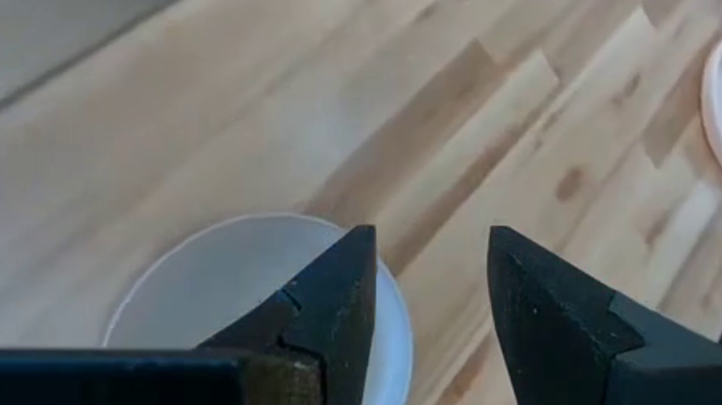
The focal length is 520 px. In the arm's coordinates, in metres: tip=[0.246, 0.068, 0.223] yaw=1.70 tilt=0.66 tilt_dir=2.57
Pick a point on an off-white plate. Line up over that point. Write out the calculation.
Off-white plate: at (223, 285)
Spot straight below the gripper: (237, 240)
Error right in the image ≈ -0.007 m
Error up in the image ≈ -0.028 m
Image right, in the arm's axes = (cos(yaw), sin(yaw)) = (cos(1.70), sin(1.70)) = (-0.129, 0.992)
Image up, in the arm's axes = (-sin(yaw), cos(yaw)) = (-0.992, -0.129)
Move = error right * image right + error up * image up = -0.007 * (-0.129, 0.992) + (-0.028) * (-0.992, -0.129) = (0.029, -0.003) m
Goal = tip + move = (0.246, 0.068) + (0.029, -0.003) = (0.275, 0.065) m
Length of the move = sqrt(0.029^2 + (-0.003)^2) = 0.029 m
Lined up before the move (within 0.02 m)? 0.029 >= 0.02, so no
